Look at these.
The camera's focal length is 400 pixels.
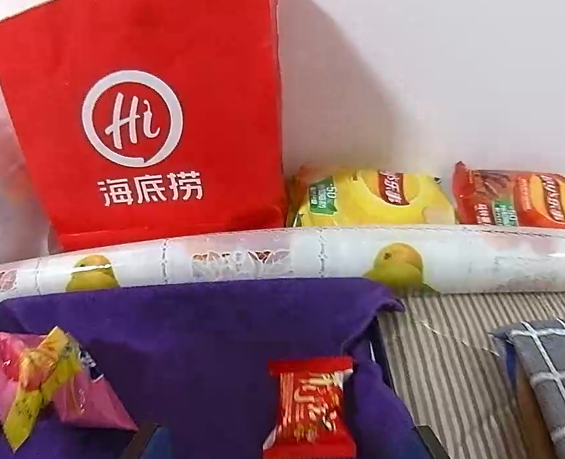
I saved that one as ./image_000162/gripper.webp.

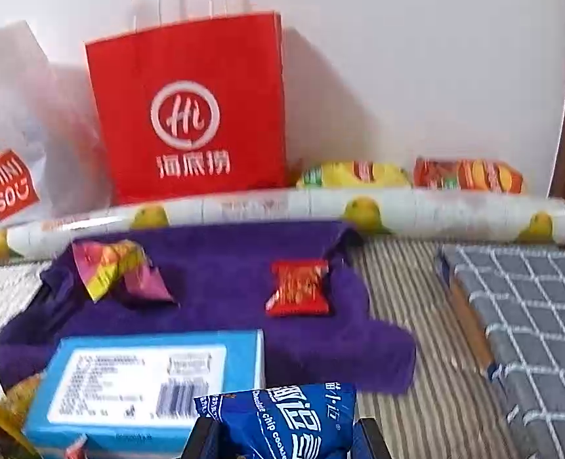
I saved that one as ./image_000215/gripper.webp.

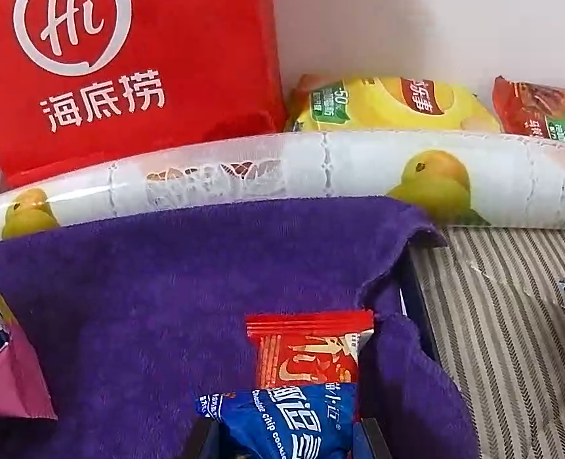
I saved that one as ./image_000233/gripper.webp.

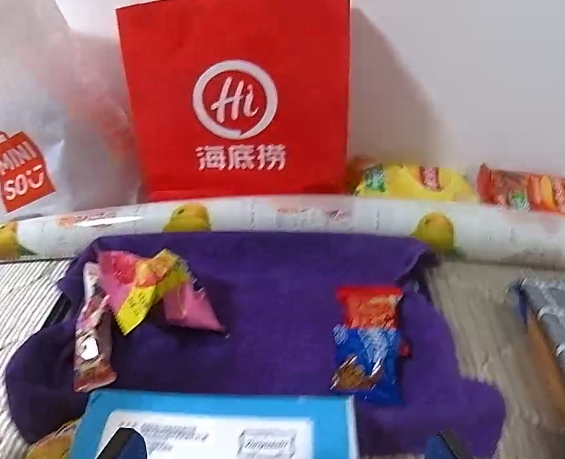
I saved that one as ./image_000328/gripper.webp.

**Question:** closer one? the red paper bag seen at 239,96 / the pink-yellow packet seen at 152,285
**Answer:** The pink-yellow packet

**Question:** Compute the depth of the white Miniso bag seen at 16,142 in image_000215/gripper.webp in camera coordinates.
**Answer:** Approximately 17.3 inches

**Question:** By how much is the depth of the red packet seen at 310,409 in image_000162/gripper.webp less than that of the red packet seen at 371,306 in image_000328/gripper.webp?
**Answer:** 3.7 inches

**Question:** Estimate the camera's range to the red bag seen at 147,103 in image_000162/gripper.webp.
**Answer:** Approximately 11.4 inches

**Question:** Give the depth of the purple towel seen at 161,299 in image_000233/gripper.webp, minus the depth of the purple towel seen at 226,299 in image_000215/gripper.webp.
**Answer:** -6.9 inches

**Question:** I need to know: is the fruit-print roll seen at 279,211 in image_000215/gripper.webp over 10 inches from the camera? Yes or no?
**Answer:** Yes

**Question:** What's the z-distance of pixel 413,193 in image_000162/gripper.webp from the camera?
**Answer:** Approximately 15.4 inches

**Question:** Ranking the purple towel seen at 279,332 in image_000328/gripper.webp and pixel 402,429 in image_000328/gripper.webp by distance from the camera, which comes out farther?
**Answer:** The purple towel seen at 279,332 in image_000328/gripper.webp

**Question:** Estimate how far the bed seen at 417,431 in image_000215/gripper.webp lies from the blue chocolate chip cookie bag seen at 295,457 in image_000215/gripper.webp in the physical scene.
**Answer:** Approximately 7.7 inches

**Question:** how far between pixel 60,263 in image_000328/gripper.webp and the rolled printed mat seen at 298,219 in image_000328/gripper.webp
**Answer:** Approximately 11.4 inches

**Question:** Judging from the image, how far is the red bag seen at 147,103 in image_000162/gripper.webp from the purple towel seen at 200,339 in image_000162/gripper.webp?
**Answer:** Approximately 7.4 inches

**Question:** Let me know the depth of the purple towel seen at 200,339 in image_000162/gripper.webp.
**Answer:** Approximately 11.7 inches

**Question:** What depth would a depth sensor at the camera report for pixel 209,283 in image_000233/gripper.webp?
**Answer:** Approximately 8.4 inches

